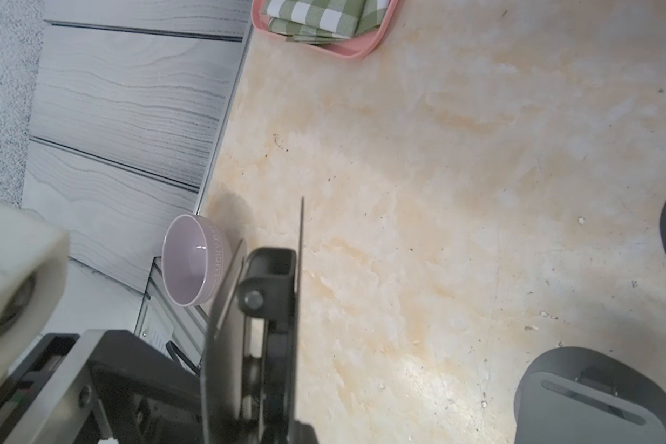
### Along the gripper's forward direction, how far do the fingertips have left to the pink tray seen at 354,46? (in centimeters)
Roughly 35.1 centimeters.

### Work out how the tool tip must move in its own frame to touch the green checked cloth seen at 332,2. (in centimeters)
3.9 centimeters to the right / 11.4 centimeters up / 37.1 centimeters forward.

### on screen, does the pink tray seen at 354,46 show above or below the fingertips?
Above.

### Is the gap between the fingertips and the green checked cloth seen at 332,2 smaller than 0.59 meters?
yes

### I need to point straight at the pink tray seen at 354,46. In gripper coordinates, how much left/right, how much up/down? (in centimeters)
6.2 centimeters to the right / 7.6 centimeters up.

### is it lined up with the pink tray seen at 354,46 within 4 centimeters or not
no

